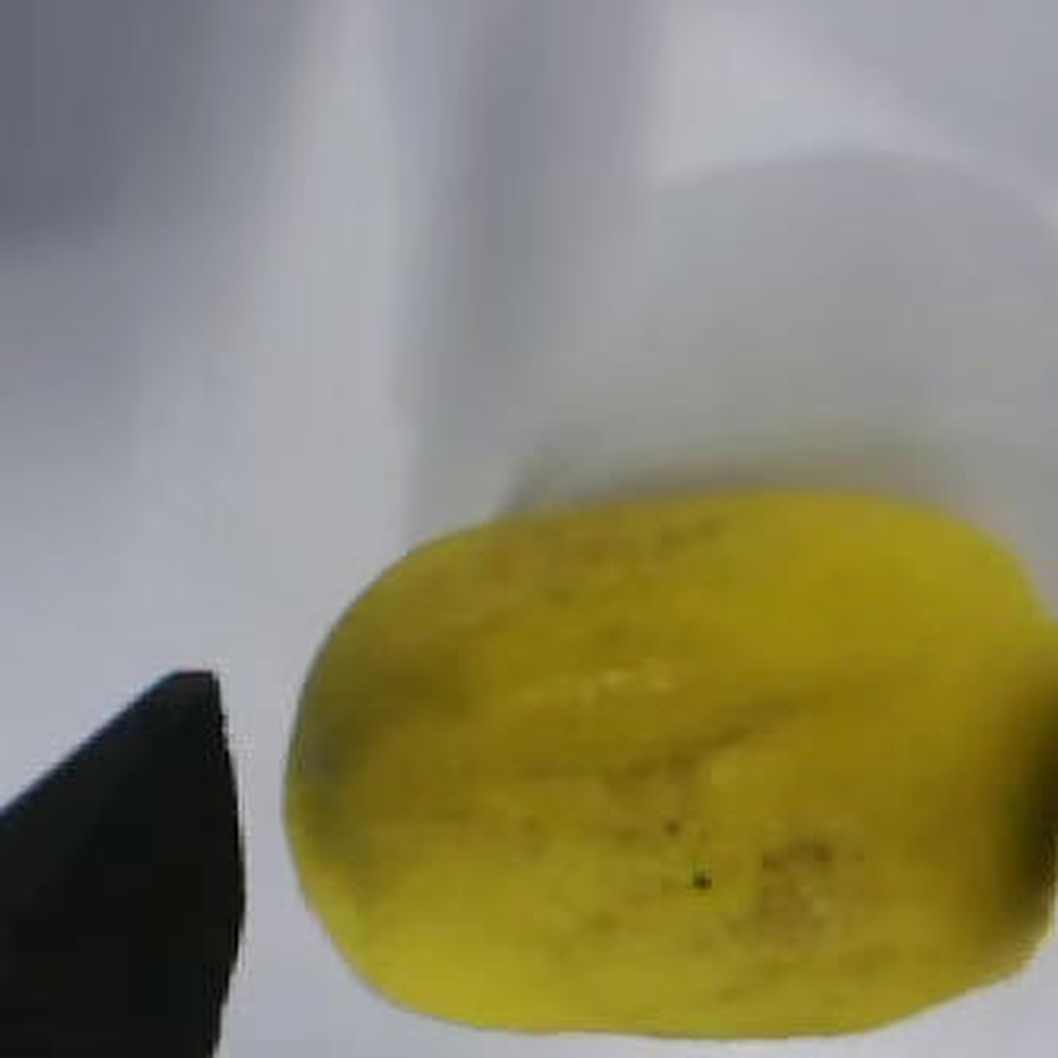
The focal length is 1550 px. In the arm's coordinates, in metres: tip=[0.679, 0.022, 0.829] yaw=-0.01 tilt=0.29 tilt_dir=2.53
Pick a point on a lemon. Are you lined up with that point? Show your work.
Lemon: at (770, 856)
Spot straight below the gripper: (749, 577)
Error right in the picture ≈ 0.010 m
Error up in the picture ≈ -0.002 m
Picture right, in the arm's axes = (cos(yaw), sin(yaw)) = (cos(-0.01), sin(-0.01)) = (1.000, -0.010)
Picture up, in the arm's axes = (-sin(yaw), cos(yaw)) = (0.010, 1.000)
Move = error right × picture right + error up × picture up = 0.010 × (1.000, -0.010) + (-0.002) × (0.010, 1.000) = (0.010, -0.002) m
New position = tip + move = (0.679, 0.022) + (0.010, -0.002) = (0.689, 0.020) m
Length of the move = √(0.010² + (-0.002)²) = 0.010 m
Lined up (within 0.02 m)? 0.010 < 0.02, so yes
